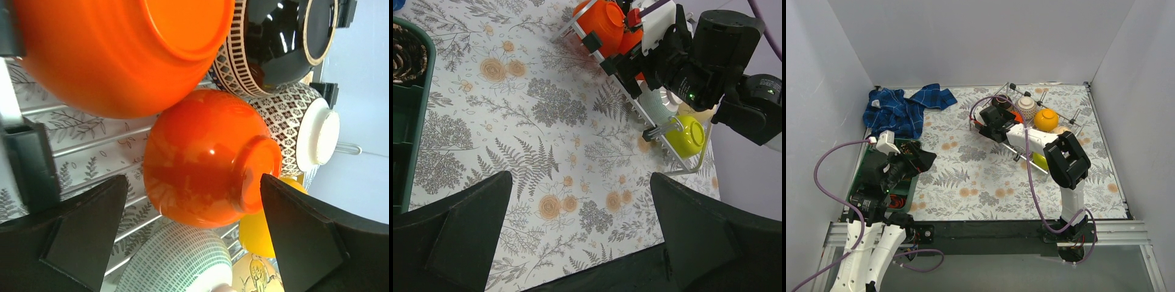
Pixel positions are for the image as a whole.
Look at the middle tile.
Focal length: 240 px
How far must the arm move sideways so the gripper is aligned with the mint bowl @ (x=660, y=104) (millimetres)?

161 millimetres to the right.

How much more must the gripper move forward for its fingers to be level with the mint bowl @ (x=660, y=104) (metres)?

About 0.304 metres.

